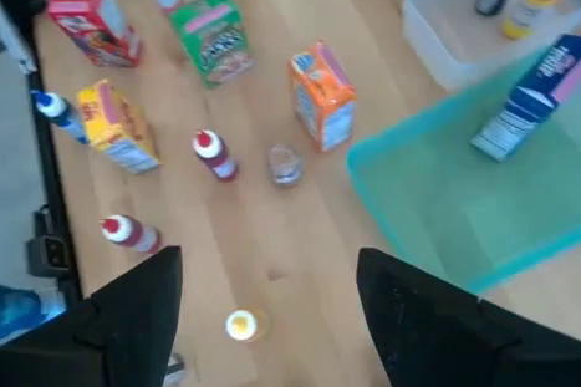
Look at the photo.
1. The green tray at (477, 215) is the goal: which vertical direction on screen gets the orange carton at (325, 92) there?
Down.
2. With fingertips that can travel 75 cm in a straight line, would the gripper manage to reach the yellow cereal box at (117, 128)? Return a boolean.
True
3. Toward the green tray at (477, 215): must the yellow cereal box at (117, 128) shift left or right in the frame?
Right.
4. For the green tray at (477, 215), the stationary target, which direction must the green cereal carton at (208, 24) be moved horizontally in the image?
Right.
